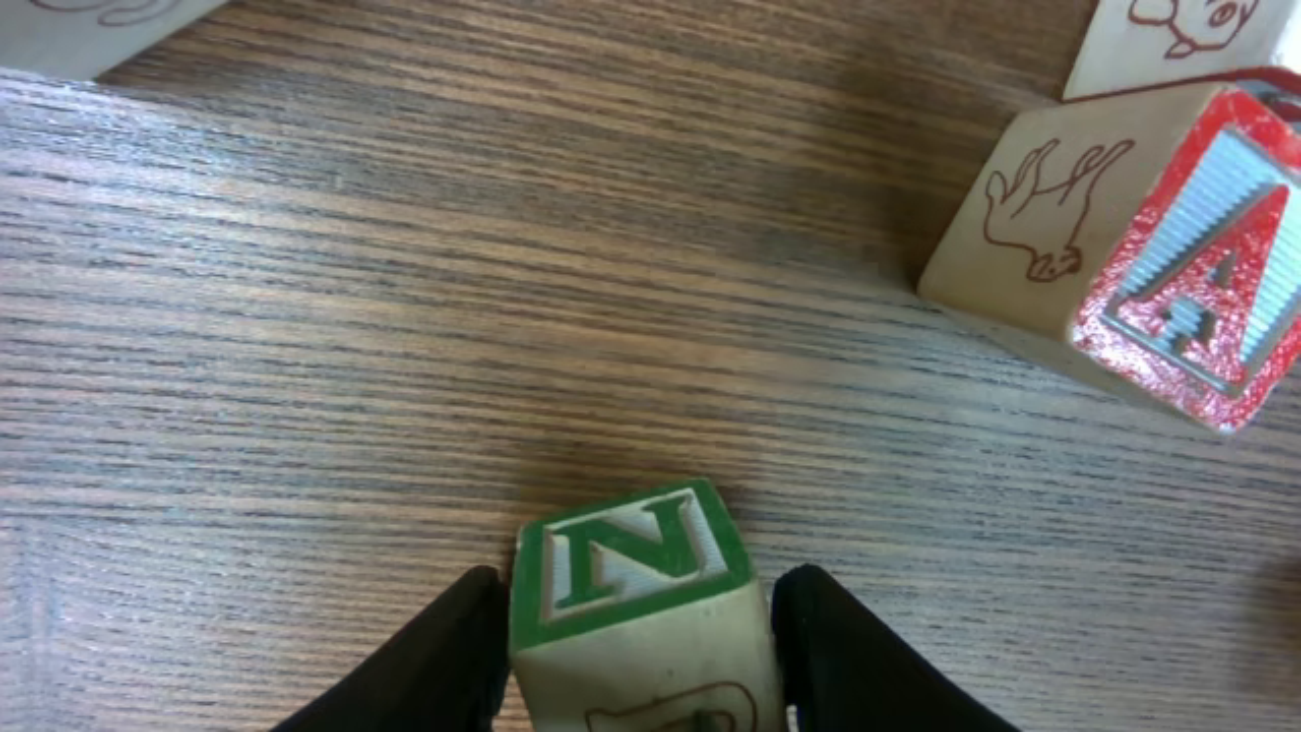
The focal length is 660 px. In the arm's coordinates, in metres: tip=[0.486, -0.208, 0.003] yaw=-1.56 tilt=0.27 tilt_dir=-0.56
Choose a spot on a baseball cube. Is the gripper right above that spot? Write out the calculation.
Baseball cube: at (639, 608)
Going straight down, the gripper lands at: (647, 601)
Offset right in the picture ≈ -0.003 m
Offset up in the picture ≈ 0.012 m
Picture right, in the arm's axes = (cos(yaw), sin(yaw)) = (cos(-1.56), sin(-1.56)) = (0.011, -1.000)
Picture up, in the arm's axes = (-sin(yaw), cos(yaw)) = (1.000, 0.011)
Move = offset right × picture right + offset up × picture up = -0.003 × (0.011, -1.000) + 0.012 × (1.000, 0.011) = (0.012, 0.003) m
Target = tip + move = (0.486, -0.208) + (0.012, 0.003) = (0.498, -0.205) m
Distance to move = √(0.012² + 0.003²) = 0.012 m
Lined up (within 0.02 m)? 0.012 < 0.02, so yes
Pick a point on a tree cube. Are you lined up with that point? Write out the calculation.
Tree cube: at (1249, 57)
Going straight down, the gripper lands at: (647, 601)
Offset right in the picture ≈ 0.061 m
Offset up in the picture ≈ 0.072 m
Picture right, in the arm's axes = (cos(yaw), sin(yaw)) = (cos(-1.56), sin(-1.56)) = (0.011, -1.000)
Picture up, in the arm's axes = (-sin(yaw), cos(yaw)) = (1.000, 0.011)
Move = offset right × picture right + offset up × picture up = 0.061 × (0.011, -1.000) + 0.072 × (1.000, 0.011) = (0.073, -0.060) m
Target = tip + move = (0.486, -0.208) + (0.073, -0.060) = (0.559, -0.268) m
Distance to move = √(0.073² + (-0.060)²) = 0.094 m
Lined up (within 0.02 m)? 0.094 ≥ 0.02, so no
